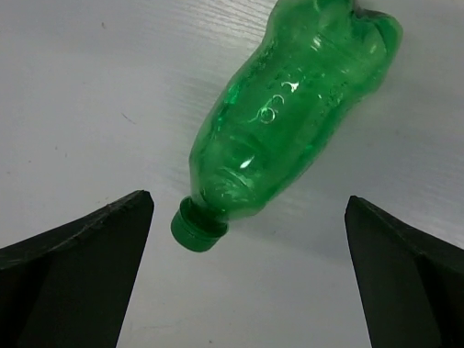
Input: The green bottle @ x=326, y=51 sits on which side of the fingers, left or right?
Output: right
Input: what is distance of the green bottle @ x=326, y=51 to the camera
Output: 15.1 cm
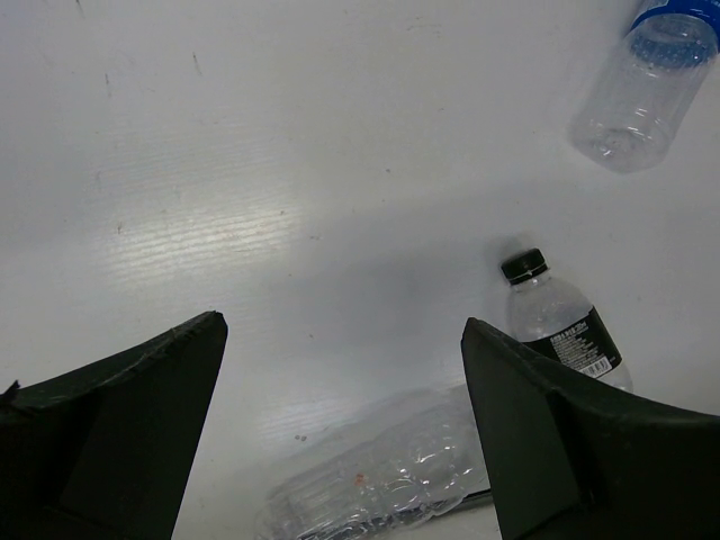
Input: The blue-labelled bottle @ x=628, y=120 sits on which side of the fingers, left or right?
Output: right
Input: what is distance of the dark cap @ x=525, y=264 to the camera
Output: 33.4 cm
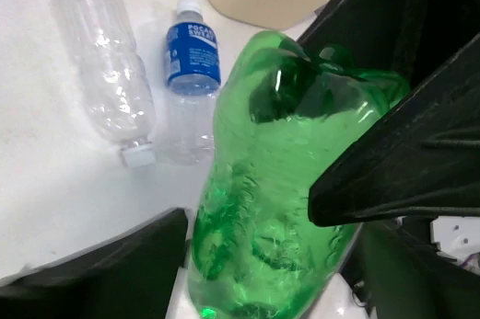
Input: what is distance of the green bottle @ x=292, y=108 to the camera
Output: 10.0 cm
